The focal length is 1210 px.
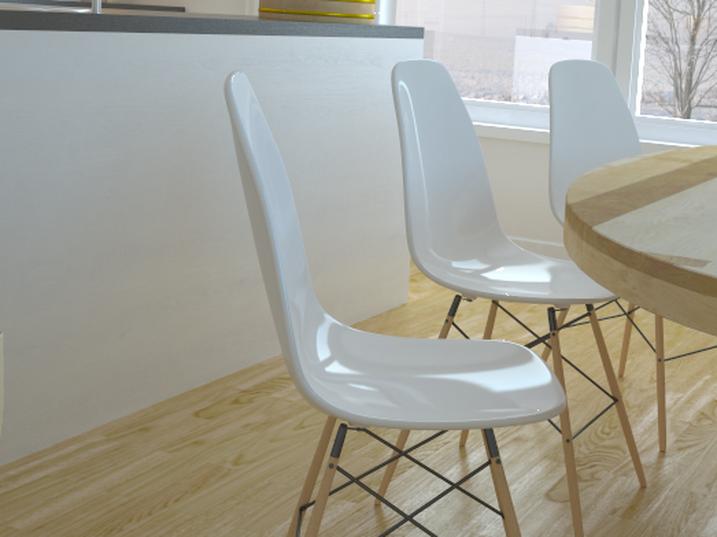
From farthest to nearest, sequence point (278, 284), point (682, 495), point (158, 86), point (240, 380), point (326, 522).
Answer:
point (240, 380), point (158, 86), point (682, 495), point (326, 522), point (278, 284)

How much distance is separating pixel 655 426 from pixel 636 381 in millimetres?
379

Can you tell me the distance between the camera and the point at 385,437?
292cm

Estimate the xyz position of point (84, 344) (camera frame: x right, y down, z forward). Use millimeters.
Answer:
(-611, 165, 2840)

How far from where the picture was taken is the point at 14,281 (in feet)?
8.60

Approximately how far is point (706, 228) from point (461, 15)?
3.66 metres

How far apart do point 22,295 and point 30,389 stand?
21 centimetres

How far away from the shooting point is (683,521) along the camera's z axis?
2497mm

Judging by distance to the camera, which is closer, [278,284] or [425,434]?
[278,284]

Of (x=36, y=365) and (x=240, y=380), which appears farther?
(x=240, y=380)

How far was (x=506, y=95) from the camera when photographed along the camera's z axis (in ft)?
16.8

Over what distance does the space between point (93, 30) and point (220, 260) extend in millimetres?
774

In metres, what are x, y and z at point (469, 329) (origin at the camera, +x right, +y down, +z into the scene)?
(0.36, 0.19, 3.91)

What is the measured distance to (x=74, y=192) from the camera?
2727 mm

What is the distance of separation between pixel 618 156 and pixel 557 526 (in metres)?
1.20

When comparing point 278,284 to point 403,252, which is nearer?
point 278,284

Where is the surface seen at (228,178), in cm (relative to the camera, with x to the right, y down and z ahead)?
(-34, -24, 321)

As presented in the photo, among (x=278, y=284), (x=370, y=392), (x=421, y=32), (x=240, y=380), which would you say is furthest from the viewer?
(x=421, y=32)

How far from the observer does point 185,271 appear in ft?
10.2

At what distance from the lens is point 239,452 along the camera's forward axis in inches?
110

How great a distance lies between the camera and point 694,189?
2.04 meters

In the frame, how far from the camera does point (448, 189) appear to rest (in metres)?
2.62

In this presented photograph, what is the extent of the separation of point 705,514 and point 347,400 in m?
1.14
